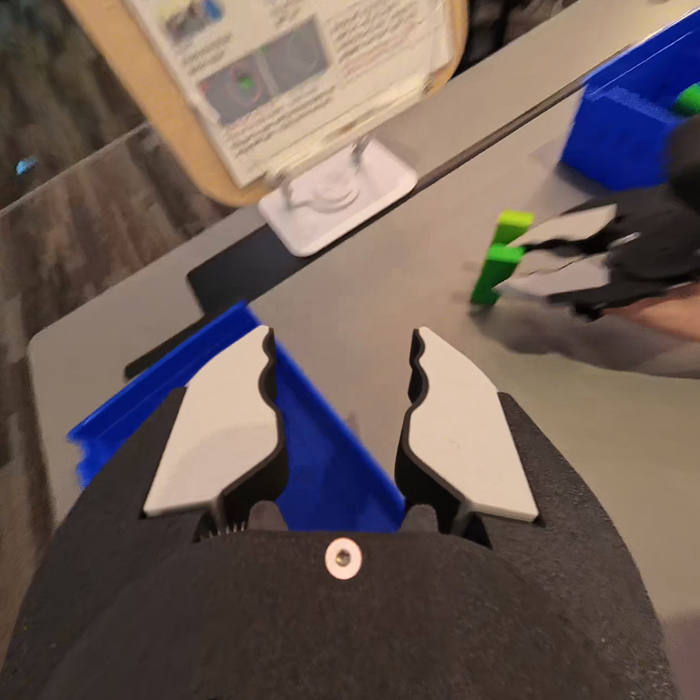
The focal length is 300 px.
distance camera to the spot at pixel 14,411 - 1.339 m.
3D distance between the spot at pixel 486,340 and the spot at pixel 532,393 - 0.075 m.
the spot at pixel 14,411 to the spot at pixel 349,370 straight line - 1.803 m.
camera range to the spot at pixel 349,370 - 0.373 m.
